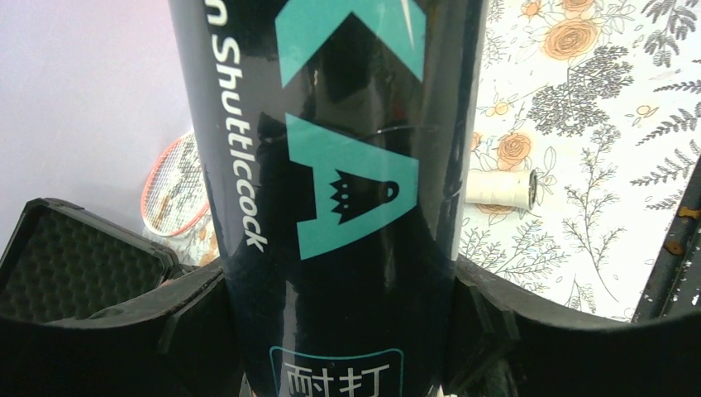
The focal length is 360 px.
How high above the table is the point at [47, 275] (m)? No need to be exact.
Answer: about 0.14 metres
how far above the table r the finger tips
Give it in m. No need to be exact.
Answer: about 0.18 metres
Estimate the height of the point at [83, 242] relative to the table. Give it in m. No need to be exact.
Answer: about 0.13 metres
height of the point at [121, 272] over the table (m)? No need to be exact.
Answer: about 0.08 metres
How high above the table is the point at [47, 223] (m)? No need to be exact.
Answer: about 0.16 metres
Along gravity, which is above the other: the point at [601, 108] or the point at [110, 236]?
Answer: the point at [110, 236]
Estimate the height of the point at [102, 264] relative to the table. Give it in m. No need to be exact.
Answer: about 0.10 metres
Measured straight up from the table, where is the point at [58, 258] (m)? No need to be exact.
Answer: about 0.14 metres
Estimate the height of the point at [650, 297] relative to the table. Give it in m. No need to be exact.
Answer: about 0.00 metres
